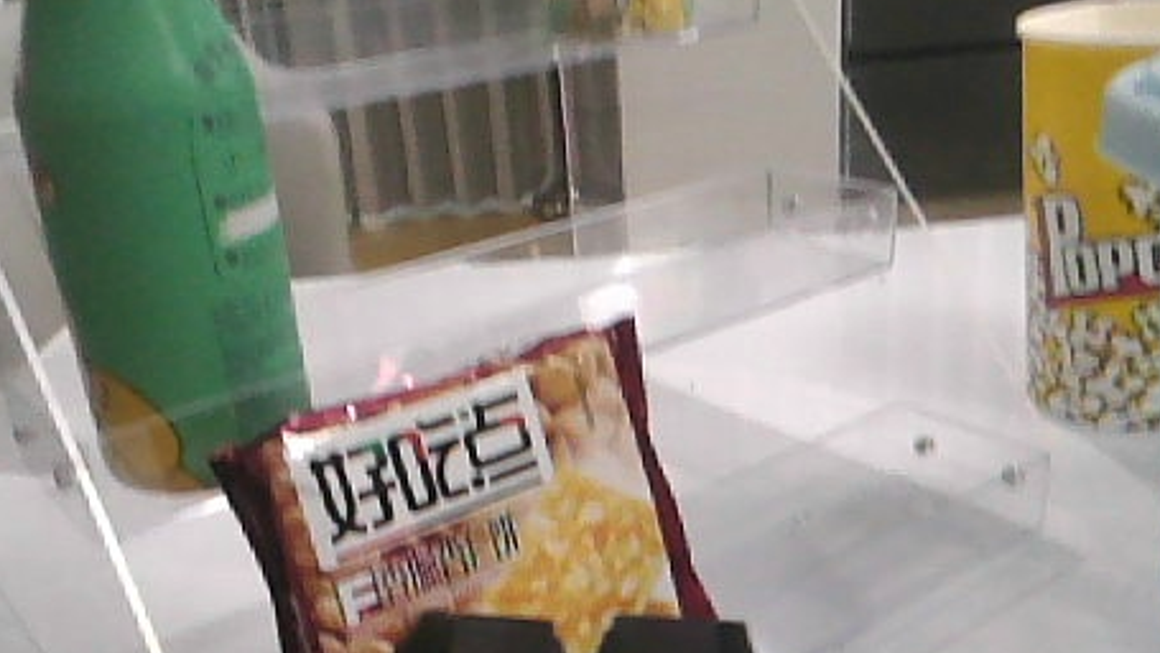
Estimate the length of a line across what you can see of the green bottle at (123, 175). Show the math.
Real size ≈ 6.3 cm
Edge pixels: (37, 196), (265, 143)
Size in the image = √((265 - 37)² + (196 - 143)²) = 234 px
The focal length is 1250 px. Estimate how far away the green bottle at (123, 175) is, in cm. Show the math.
Depth = focal length · real size / size in the image = 1250 · 6.3 / 234 = 33.7 cm
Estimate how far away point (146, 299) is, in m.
0.351
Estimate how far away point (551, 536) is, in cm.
38.3
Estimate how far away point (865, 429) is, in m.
0.611
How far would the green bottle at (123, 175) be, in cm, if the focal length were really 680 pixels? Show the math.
Depth = focal length · real size / size in the image = 680 · 6.3 / 234 = 18.3 cm
